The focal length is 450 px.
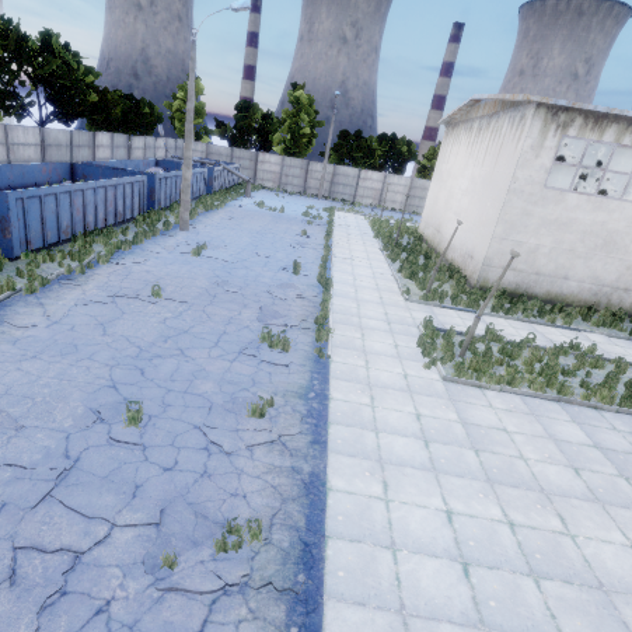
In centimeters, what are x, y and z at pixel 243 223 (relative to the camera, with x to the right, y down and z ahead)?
(-479, -584, 2923)

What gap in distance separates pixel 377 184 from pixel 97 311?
44.9 metres

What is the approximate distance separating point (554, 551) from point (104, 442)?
7.38m

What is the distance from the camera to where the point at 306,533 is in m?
6.20

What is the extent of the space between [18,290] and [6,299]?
62 centimetres

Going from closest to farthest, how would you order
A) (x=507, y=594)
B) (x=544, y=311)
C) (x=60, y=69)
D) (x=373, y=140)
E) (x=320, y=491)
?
(x=507, y=594), (x=320, y=491), (x=544, y=311), (x=60, y=69), (x=373, y=140)

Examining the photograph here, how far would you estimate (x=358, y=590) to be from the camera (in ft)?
18.0

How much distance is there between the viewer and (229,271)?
720 inches

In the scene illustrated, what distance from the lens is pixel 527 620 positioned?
5.59 meters

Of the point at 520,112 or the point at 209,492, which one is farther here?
the point at 520,112

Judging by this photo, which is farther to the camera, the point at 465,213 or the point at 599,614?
the point at 465,213

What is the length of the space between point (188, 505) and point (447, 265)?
23.8 metres

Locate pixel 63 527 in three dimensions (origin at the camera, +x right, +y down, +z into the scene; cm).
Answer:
(-331, 277, 541)

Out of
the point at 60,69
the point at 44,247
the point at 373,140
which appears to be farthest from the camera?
the point at 373,140

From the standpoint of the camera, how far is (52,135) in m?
26.9

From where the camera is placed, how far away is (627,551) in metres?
7.17

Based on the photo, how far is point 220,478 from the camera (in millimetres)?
6903

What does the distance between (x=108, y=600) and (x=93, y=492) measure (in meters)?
1.77

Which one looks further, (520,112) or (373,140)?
(373,140)

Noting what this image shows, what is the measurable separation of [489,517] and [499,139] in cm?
2060

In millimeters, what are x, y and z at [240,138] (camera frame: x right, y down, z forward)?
(-9133, -20704, 54456)

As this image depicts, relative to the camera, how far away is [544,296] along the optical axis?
22.2 m

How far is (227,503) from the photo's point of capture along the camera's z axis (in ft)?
21.1
